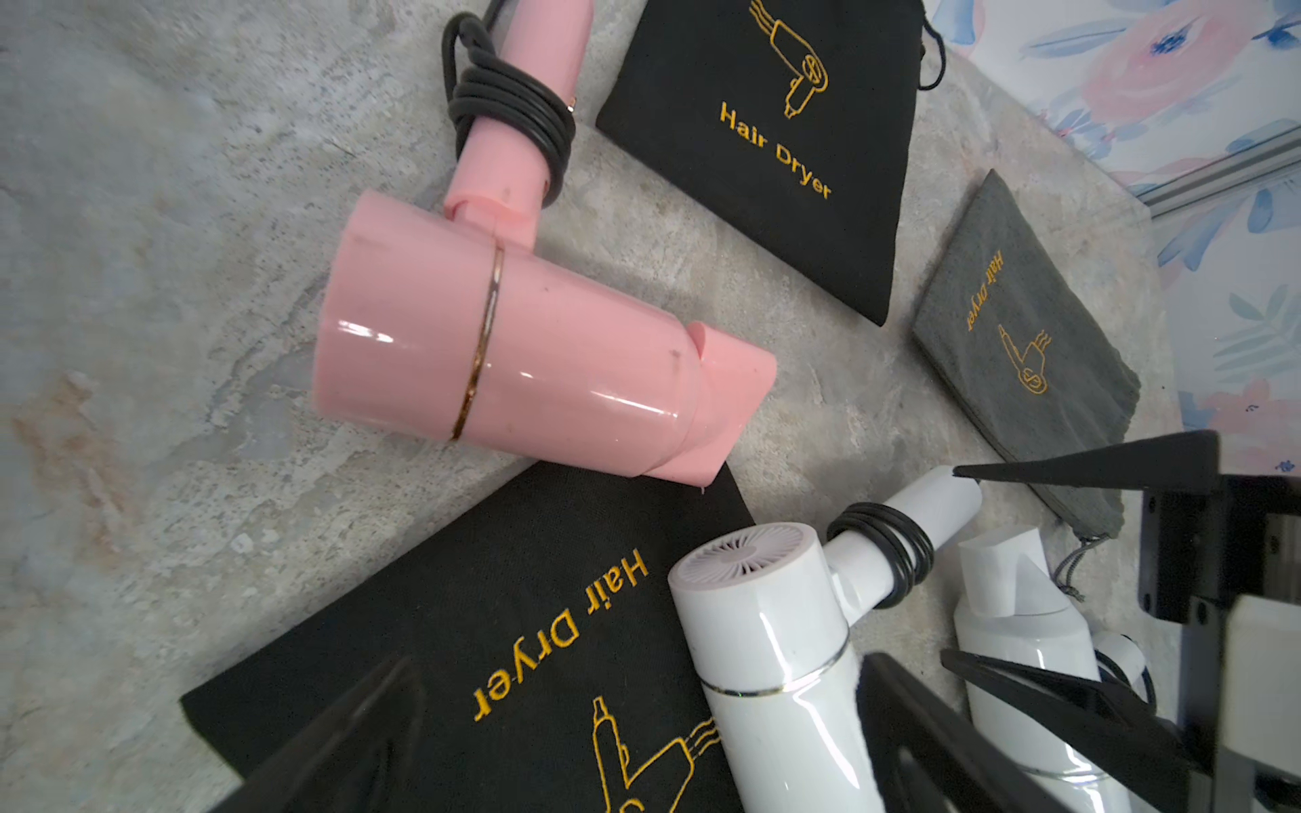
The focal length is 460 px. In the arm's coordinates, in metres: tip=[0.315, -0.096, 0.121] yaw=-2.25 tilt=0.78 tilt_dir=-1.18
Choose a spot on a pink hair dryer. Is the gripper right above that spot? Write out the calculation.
Pink hair dryer: at (476, 345)
Going straight down, the gripper lands at: (531, 591)
Gap right in the image ≈ -0.033 m
Gap up in the image ≈ 0.075 m
Image right, in the arm's axes = (cos(yaw), sin(yaw)) = (cos(-2.25), sin(-2.25)) = (-0.628, -0.778)
Image up, in the arm's axes = (-sin(yaw), cos(yaw)) = (0.778, -0.628)
Move = gap right * image right + gap up * image up = -0.033 * (-0.628, -0.778) + 0.075 * (0.778, -0.628) = (0.079, -0.021) m
New position = tip + move = (0.315, -0.096) + (0.079, -0.021) = (0.394, -0.117) m
Length of the move = sqrt(0.079^2 + (-0.021)^2) = 0.082 m
Lined up (within 0.02 m)? 0.082 >= 0.02, so no
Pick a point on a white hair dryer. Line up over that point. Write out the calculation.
White hair dryer: at (770, 594)
Going straight down, the gripper lands at: (531, 591)
Gap right in the image ≈ 0.082 m
Gap up in the image ≈ 0.000 m
Image right, in the arm's axes = (cos(yaw), sin(yaw)) = (cos(-2.25), sin(-2.25)) = (-0.628, -0.778)
Image up, in the arm's axes = (-sin(yaw), cos(yaw)) = (0.778, -0.628)
Move = gap right * image right + gap up * image up = 0.082 * (-0.628, -0.778) + 0.000 * (0.778, -0.628) = (-0.051, -0.064) m
New position = tip + move = (0.315, -0.096) + (-0.051, -0.064) = (0.264, -0.160) m
Length of the move = sqrt((-0.051)^2 + (-0.064)^2) = 0.082 m
Already lined up (within 0.02 m)? 0.082 >= 0.02, so no
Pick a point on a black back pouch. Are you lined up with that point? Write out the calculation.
Black back pouch: at (761, 99)
Going straight down, the gripper lands at: (531, 591)
Gap right in the image ≈ 0.129 m
Gap up in the image ≈ 0.266 m
Image right, in the arm's axes = (cos(yaw), sin(yaw)) = (cos(-2.25), sin(-2.25)) = (-0.628, -0.778)
Image up, in the arm's axes = (-sin(yaw), cos(yaw)) = (0.778, -0.628)
Move = gap right * image right + gap up * image up = 0.129 * (-0.628, -0.778) + 0.266 * (0.778, -0.628) = (0.126, -0.267) m
New position = tip + move = (0.315, -0.096) + (0.126, -0.267) = (0.441, -0.363) m
Length of the move = sqrt(0.126^2 + (-0.267)^2) = 0.295 m
Lined up (within 0.02 m)? 0.295 >= 0.02, so no
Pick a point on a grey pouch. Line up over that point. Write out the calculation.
Grey pouch: at (1014, 343)
Going straight down, the gripper lands at: (531, 591)
Gap right in the image ≈ 0.405 m
Gap up in the image ≈ 0.162 m
Image right, in the arm's axes = (cos(yaw), sin(yaw)) = (cos(-2.25), sin(-2.25)) = (-0.628, -0.778)
Image up, in the arm's axes = (-sin(yaw), cos(yaw)) = (0.778, -0.628)
Move = gap right * image right + gap up * image up = 0.405 * (-0.628, -0.778) + 0.162 * (0.778, -0.628) = (-0.128, -0.417) m
New position = tip + move = (0.315, -0.096) + (-0.128, -0.417) = (0.187, -0.513) m
Length of the move = sqrt((-0.128)^2 + (-0.417)^2) = 0.436 m
Already lined up (within 0.02 m)? 0.436 >= 0.02, so no
